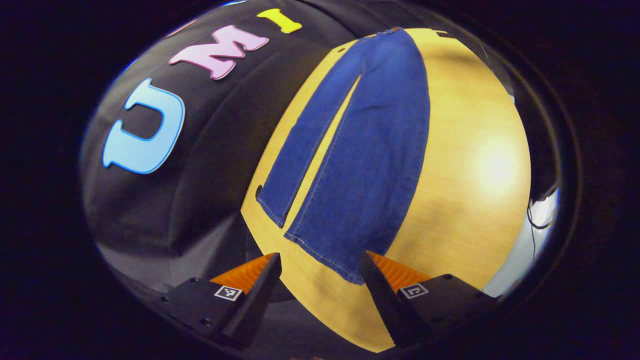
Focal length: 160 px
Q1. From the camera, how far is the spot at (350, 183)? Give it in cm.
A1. Depth: 26.0 centimeters.

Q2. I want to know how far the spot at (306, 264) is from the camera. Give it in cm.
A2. About 26.6 centimeters from the camera.

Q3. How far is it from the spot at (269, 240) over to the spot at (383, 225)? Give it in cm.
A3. Approximately 31.0 centimeters.

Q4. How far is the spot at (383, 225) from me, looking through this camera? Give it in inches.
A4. I'd estimate 7.6 inches.

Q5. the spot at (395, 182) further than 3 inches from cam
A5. yep

